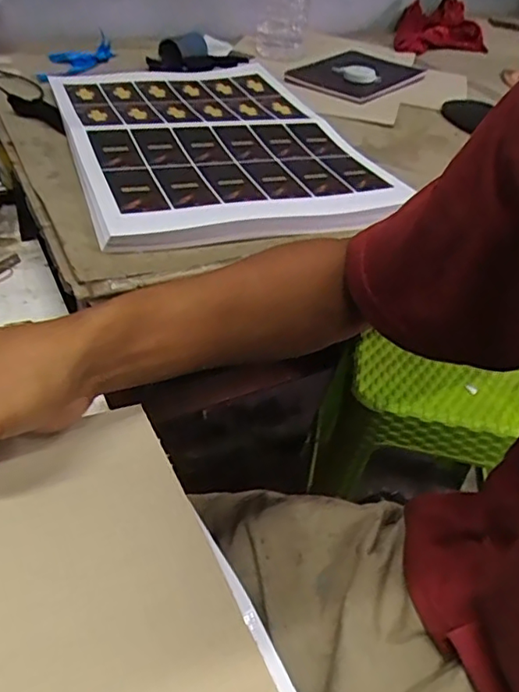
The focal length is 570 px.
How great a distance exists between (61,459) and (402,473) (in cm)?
105.9

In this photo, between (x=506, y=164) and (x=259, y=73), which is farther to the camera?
(x=259, y=73)

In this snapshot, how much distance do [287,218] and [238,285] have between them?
18.3 cm

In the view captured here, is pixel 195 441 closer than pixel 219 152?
No

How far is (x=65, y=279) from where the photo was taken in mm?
489

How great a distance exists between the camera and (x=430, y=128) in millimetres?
833

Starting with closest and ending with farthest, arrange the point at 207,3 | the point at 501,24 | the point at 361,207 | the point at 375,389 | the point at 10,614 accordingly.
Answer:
the point at 10,614, the point at 361,207, the point at 375,389, the point at 207,3, the point at 501,24

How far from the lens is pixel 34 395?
28.6 cm

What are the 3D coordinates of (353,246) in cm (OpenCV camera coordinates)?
(7.3, -7.7, 44.4)

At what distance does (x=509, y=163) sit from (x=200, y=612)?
0.29 metres

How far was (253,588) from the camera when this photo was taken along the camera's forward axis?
19.83 inches

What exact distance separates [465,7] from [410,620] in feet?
4.26

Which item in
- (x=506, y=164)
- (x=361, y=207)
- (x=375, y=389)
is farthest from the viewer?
(x=375, y=389)

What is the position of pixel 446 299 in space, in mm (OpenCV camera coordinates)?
(126, -31, 385)

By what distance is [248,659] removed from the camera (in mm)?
273

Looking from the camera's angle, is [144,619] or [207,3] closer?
[144,619]

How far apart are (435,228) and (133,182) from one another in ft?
1.10

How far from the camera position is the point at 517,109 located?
1.024ft

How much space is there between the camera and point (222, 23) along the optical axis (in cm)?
110.4

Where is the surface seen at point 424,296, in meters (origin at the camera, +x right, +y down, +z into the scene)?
(0.114, -0.034, 0.394)

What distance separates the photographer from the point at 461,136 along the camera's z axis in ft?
2.76

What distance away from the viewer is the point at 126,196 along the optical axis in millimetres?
558

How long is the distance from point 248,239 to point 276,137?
0.761 ft
